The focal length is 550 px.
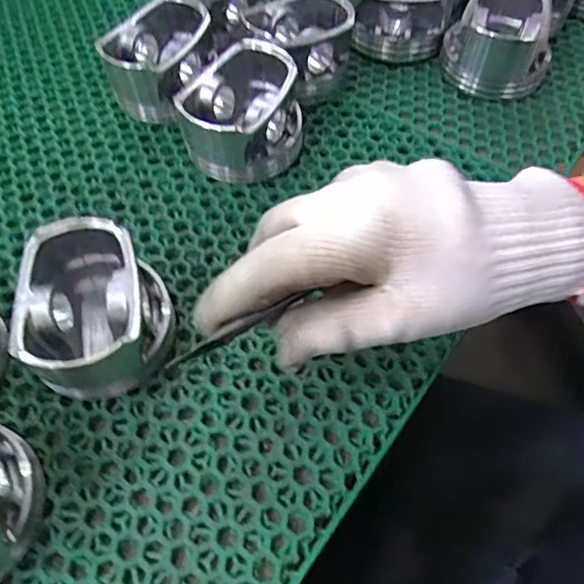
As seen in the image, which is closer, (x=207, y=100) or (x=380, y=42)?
(x=207, y=100)

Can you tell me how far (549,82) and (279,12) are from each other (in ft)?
0.68

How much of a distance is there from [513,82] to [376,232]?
253 millimetres

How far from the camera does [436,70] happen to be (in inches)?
16.26

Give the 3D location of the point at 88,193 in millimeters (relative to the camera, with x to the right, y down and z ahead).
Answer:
(-128, -62, 348)

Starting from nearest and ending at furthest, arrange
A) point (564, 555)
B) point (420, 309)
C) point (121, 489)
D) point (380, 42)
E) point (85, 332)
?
point (420, 309) → point (121, 489) → point (85, 332) → point (564, 555) → point (380, 42)

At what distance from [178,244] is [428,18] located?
0.25m

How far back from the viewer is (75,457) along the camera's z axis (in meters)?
0.26

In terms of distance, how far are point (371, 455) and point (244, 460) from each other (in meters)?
0.06

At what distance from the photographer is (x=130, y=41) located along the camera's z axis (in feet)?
1.22

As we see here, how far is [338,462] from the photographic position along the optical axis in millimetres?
258

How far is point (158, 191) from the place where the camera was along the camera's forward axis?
0.35m

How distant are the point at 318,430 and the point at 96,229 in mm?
147

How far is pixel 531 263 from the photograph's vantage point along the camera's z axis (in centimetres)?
21.1

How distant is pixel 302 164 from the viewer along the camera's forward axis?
36.1cm

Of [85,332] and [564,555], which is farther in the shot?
[564,555]

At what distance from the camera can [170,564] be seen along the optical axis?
23.7 cm

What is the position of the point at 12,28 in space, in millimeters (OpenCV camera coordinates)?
(-225, -213, 445)

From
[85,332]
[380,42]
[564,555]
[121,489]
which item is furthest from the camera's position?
[380,42]

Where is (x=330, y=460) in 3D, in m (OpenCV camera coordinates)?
(0.018, 0.079, 0.258)

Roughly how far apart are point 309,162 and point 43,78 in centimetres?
21.5

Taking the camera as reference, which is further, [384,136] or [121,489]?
[384,136]

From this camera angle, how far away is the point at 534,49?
1.189ft
